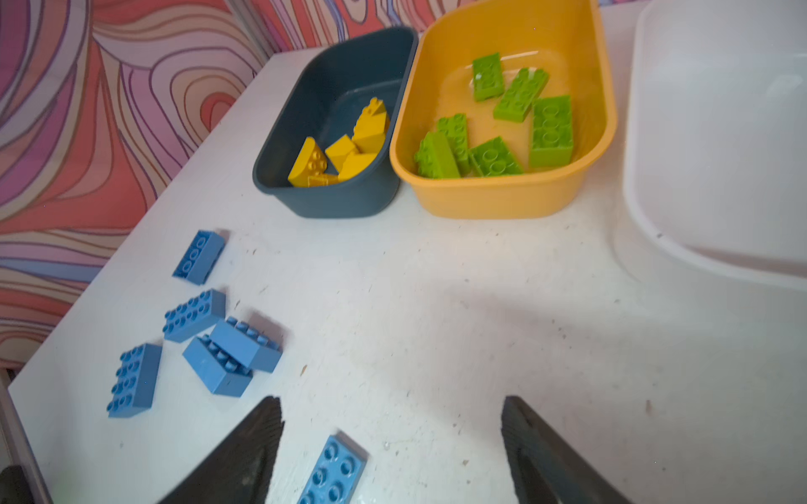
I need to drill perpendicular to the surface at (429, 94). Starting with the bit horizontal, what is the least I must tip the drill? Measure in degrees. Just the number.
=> 10
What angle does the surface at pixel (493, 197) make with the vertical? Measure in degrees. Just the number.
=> 10
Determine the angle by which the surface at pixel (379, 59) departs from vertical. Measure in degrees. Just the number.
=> 11
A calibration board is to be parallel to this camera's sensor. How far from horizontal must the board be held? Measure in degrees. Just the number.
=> 34
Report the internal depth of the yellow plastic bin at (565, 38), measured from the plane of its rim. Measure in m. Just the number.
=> 0.064
